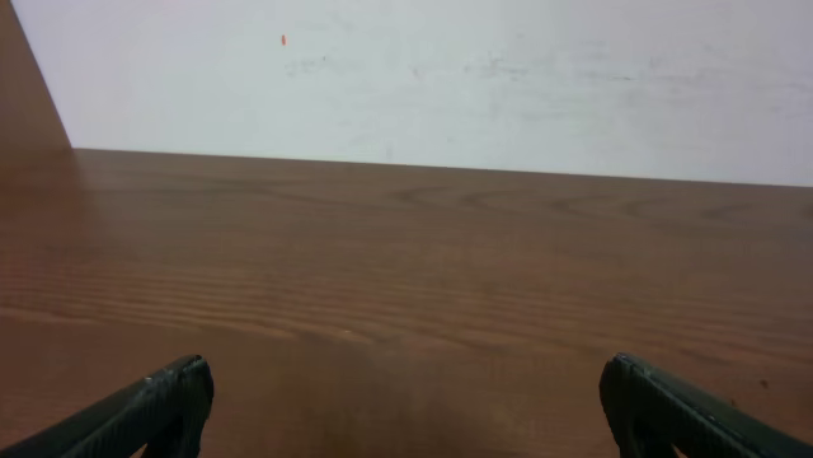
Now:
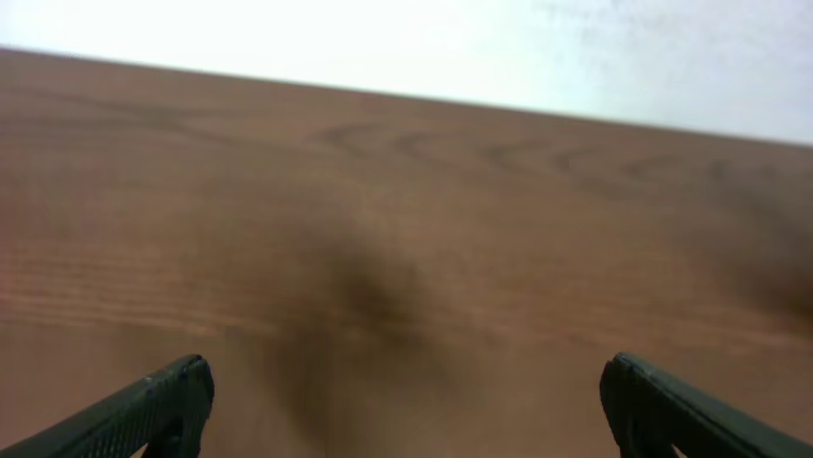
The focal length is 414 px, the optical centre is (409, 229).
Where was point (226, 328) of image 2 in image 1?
[301, 332]
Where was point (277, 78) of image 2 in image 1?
[354, 159]
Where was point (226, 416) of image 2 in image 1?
[296, 408]
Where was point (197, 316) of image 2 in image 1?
[274, 321]
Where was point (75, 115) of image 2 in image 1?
[190, 187]
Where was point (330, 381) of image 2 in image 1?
[408, 381]
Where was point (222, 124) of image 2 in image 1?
[307, 189]
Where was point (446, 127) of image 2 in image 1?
[509, 187]
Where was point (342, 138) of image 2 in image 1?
[412, 196]
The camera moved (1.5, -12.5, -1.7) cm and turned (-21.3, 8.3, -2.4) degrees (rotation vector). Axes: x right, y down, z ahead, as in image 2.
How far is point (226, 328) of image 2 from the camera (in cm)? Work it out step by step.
Match in image 1: (301, 332)
Lens distortion: small
Corrected for the turn = (301, 332) rotated by (21.3, -8.3, 2.4) degrees = (235, 171)
Shift in y = 171 - 328 = -157 px
Pixels from centre = 171 - 229 = -58 px
Depth = (focal length * move down - pixels from centre * move ahead) / shift = (414 * (-12.5) - (-58) * (-1.7)) / (-157) = (-5175 - 98.6) / (-157) = -5273.6 / (-157) = 33.6 cm
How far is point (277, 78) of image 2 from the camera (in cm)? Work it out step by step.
Match in image 1: (354, 159)
Lens distortion: small
Corrected for the turn = (354, 159) rotated by (21.3, -8.3, 2.4) degrees = (284, -29)
Shift in y = -29 - 78 = -107 px
Pixels from centre = -29 - 229 = -258 px
Depth = (focal length * move down - pixels from centre * move ahead) / shift = (414 * (-12.5) - (-258) * (-1.7)) / (-107) = (-5175 - 438.6) / (-107) = -5613.6 / (-107) = 52.5 cm
